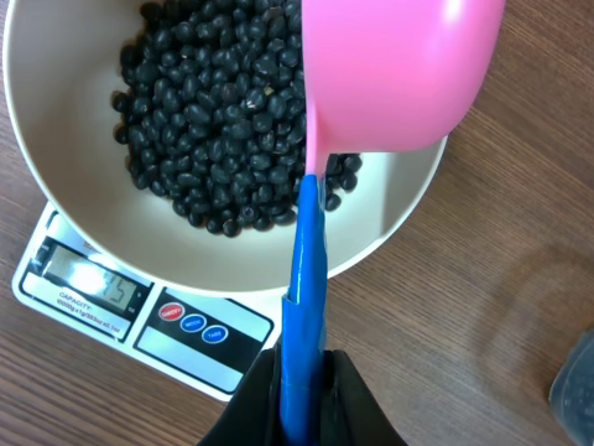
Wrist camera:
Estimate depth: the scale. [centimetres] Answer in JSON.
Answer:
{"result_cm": 23.8}
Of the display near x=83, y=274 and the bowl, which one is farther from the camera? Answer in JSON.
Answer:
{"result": "display"}
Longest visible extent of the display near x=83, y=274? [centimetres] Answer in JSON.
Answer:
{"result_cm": 4.9}
